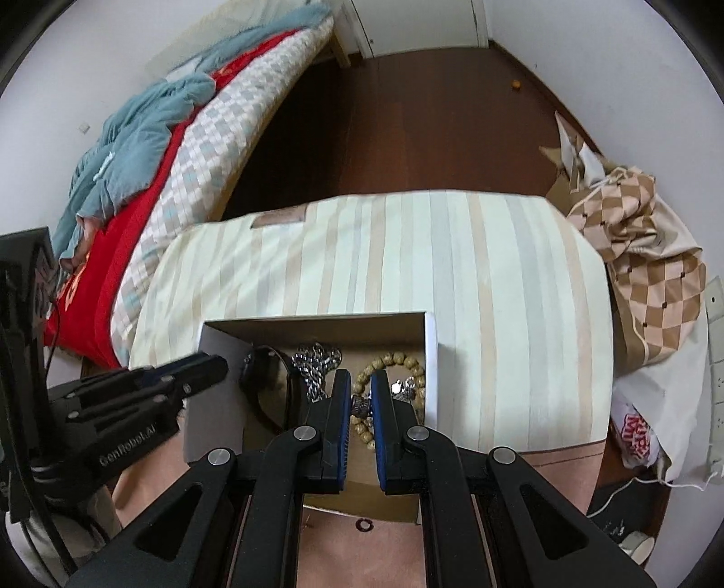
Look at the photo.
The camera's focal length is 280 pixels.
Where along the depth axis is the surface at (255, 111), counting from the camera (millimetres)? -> Seen from the camera, the surface at (255, 111) lies at a depth of 552 mm.
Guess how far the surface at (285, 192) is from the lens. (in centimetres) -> From where the picture was taken, the surface at (285, 192) is about 101.6 cm away.
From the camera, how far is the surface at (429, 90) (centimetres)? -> The depth of the surface at (429, 90) is 105.6 cm.
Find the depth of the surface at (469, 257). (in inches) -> The camera sees the surface at (469, 257) at a depth of 8.9 in.
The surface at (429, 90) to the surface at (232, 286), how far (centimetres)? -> The Euclidean distance from the surface at (429, 90) to the surface at (232, 286) measures 139.9 cm.
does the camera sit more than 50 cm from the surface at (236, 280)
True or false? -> False.
